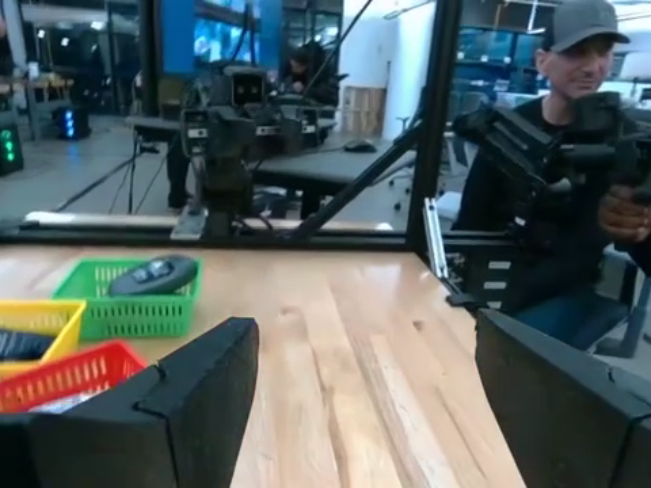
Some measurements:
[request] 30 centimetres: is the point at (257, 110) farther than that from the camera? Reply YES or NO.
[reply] YES
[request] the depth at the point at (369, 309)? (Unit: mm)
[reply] 602 millimetres
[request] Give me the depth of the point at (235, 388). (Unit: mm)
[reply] 85 millimetres
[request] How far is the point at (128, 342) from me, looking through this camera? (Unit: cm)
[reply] 48.7 centimetres
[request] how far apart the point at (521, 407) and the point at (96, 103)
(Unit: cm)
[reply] 513.0 centimetres
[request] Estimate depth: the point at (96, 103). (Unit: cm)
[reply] 441.2 centimetres
